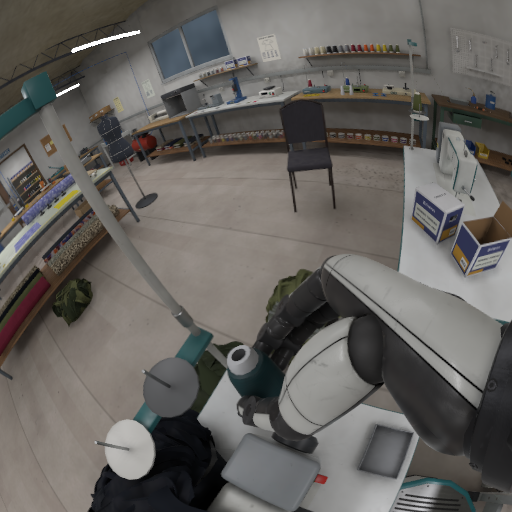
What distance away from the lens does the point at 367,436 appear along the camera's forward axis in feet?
1.396

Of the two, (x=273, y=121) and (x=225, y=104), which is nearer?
(x=225, y=104)

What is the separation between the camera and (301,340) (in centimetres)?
23.2

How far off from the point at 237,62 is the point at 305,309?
422.3 centimetres

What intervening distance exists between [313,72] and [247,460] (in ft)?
12.877

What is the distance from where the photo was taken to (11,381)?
5.138ft

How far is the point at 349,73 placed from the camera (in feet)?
8.373

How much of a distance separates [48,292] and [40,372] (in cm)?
93.1

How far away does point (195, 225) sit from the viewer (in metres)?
2.610

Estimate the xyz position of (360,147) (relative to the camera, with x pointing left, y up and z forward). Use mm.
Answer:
(-1504, 1562, 3103)

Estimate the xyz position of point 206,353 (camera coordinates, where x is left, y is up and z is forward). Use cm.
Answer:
(23.3, -45.8, 108.4)

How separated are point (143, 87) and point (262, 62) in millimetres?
2936

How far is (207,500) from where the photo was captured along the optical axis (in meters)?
0.273

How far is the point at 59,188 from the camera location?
251.9 cm

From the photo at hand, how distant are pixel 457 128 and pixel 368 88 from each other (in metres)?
2.113

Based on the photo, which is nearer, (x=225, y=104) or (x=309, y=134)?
(x=309, y=134)

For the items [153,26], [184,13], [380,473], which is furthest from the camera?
[153,26]

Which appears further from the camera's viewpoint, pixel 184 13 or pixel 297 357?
pixel 184 13

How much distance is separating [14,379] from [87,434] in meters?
1.589

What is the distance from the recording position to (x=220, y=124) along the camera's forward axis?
4190 mm

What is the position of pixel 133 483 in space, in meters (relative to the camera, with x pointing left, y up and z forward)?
(0.200, -0.372, 0.244)

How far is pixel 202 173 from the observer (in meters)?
3.628

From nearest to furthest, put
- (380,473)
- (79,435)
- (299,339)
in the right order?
1. (299,339)
2. (380,473)
3. (79,435)
